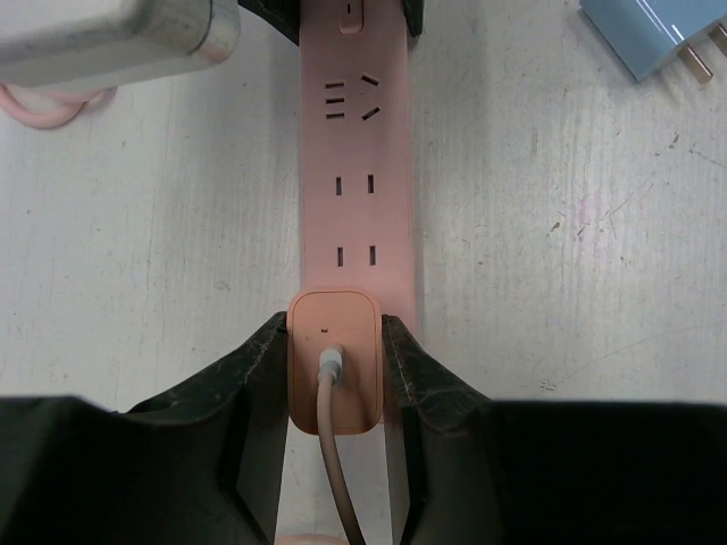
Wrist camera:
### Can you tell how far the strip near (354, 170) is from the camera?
17.4 centimeters

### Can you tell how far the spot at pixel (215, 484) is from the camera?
6.7 centimeters

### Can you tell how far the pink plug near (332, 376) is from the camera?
12.3 centimeters

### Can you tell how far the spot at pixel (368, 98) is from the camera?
17.4 centimeters

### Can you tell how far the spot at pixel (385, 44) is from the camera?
17.4 centimeters

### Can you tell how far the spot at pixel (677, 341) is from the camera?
17.5 centimeters

